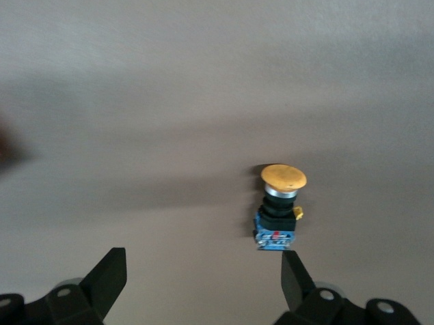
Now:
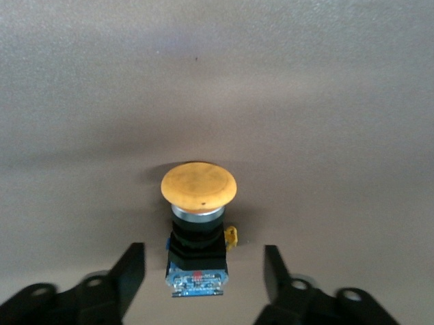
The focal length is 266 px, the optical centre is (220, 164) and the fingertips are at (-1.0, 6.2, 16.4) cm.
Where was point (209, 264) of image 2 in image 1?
[285, 227]
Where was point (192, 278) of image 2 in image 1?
[272, 237]
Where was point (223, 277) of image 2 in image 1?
[292, 237]
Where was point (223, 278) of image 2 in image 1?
[292, 238]
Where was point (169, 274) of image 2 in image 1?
[259, 232]
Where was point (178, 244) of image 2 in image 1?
[266, 213]
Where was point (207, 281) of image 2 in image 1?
[281, 239]
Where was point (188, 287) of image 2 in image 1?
[269, 243]
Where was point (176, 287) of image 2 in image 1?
[262, 242]
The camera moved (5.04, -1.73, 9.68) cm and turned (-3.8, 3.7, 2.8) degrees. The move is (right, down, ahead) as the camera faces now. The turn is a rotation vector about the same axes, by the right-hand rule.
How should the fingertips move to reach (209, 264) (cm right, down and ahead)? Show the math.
In image 1: (285, 227)
Lens distortion: small
Without the rotation = (285, 227) rotated by (3.8, -3.7, -2.8) degrees = (269, 205)
Parallax in x = 269 - 209 = 60 px
Pixels from centre = 269 - 220 = 49 px
Depth = (focal length * move right - pixels from centre * move ahead) / parallax = (266 * 5.04 - 49 * 9.68) / 60 = (1340.64 - 474.32) / 60 = 866.32 / 60 = 14.4 cm
Right of the camera = (x - centre x) * depth / focal length = (209 - 220) * 14.4 / 266 = -0.6 cm
Down from the camera = (y - centre y) * depth / focal length = (264 - 164) * 14.4 / 266 = 5.4 cm
Offset = (right, down, depth) - fingertips = (-0.6, 5.4, 14.4) - (-1.0, 6.2, 16.4) = (0.4, -0.8, -2.0) cm
Is that point where the fingertips would close? yes
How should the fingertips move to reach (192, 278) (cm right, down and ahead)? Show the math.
In image 1: (272, 237)
Lens distortion: small
Without the rotation = (272, 237) rotated by (3.8, -3.7, -2.8) degrees = (257, 216)
Parallax in x = 257 - 192 = 65 px
Pixels from centre = 257 - 220 = 37 px
Depth = (focal length * move right - pixels from centre * move ahead) / parallax = (266 * 5.04 - 37 * 9.68) / 65 = (1340.64 - 358.16) / 65 = 982.48 / 65 = 15.1 cm
Right of the camera = (x - centre x) * depth / focal length = (192 - 220) * 15.1 / 266 = -1.6 cm
Down from the camera = (y - centre y) * depth / focal length = (278 - 164) * 15.1 / 266 = 6.5 cm
Offset = (right, down, depth) - fingertips = (-1.6, 6.5, 15.1) - (-1.0, 6.2, 16.4) = (-0.6, 0.3, -1.3) cm
Is that point where the fingertips would close? yes
